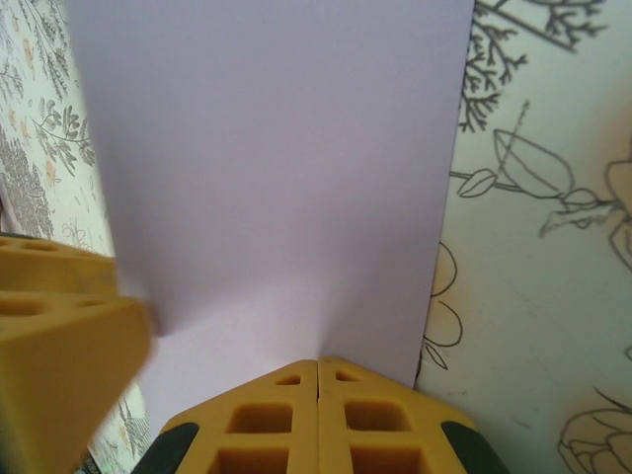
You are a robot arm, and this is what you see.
Prompt: Based on this photo, what's the distance between the spot at (x=26, y=243) and the spot at (x=184, y=216) (centimetres)? Number only.
Response: 6.3

Prompt: Based on this photo, what's the distance between the spot at (x=386, y=188) and the spot at (x=368, y=89) (centimetres)? Number only.
Response: 1.7

Prompt: Based on this photo, what's the distance between the spot at (x=368, y=54) and the spot at (x=88, y=173) (centimetres)? Number only.
Response: 16.4

Prompt: Need depth of the spot at (x=368, y=54) from the camera. Use centimetres. Number only.
Response: 6.4

Prompt: Along the viewing direction, how far away is the spot at (x=71, y=236) (centimetres)? Number only.
Response: 23.3

Prompt: Which is farther out, the spot at (x=386, y=188) or the spot at (x=184, y=216)?
Response: spot at (x=184, y=216)

Prompt: Report the depth value at the spot at (x=368, y=89). Use centimetres. Number only.
Response: 6.6

Prompt: Tell me the distance from the camera to the spot at (x=26, y=243). Use centimetres. Number only.
Response: 12.9

